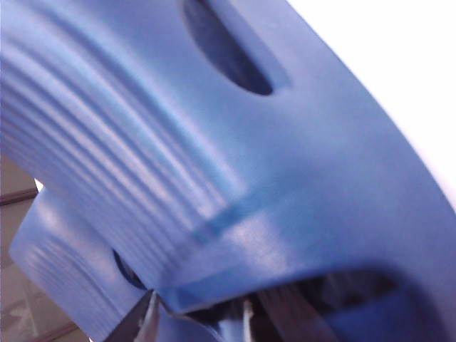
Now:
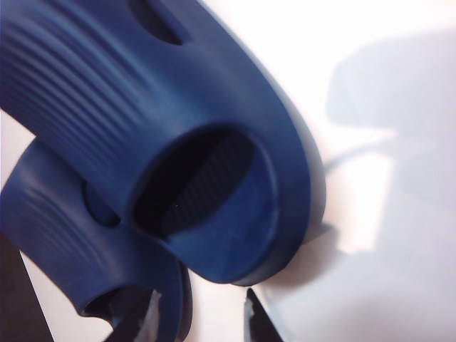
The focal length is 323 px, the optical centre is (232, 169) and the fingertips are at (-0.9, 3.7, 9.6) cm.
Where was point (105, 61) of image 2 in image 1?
[145, 131]
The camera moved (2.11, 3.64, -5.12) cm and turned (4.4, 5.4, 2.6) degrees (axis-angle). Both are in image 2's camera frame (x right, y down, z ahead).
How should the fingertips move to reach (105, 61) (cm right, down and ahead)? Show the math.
Same point in image 1: (145, 131)
Lens distortion: small
With the camera's turn undone = (145, 131) rotated by (-4.4, -5.4, -2.6) degrees = (111, 160)
Parallax in y = 160 - 61 = 99 px
Pixels from centre = 160 - 169 = -9 px
Depth = (focal length * move down - pixels from centre * move ahead) / parallax = (323 * 3.64 - (-9) * (-5.12)) / 99 = (1175.72 - 46.08) / 99 = 1129.64 / 99 = 11.4 cm
Right of the camera = (x - centre x) * depth / focal length = (105 - 232) * 11.4 / 323 = -4.5 cm
Down from the camera = (y - centre y) * depth / focal length = (61 - 169) * 11.4 / 323 = -3.8 cm
From the fingertips = (right, down, depth) - fingertips = (-4.5, -3.8, 11.4) - (-0.9, 3.7, 9.6) = (-3.6, -7.5, 1.8) cm
Would closing now pinch that exact spot? no
